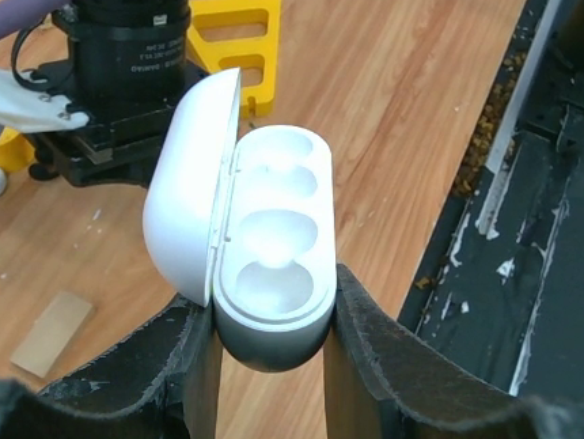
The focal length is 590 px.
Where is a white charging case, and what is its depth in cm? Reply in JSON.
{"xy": [239, 197], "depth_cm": 12.3}
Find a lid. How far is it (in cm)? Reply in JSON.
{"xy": [188, 190], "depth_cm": 10.7}
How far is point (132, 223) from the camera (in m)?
0.40
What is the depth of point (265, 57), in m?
0.47
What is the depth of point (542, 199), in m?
0.43
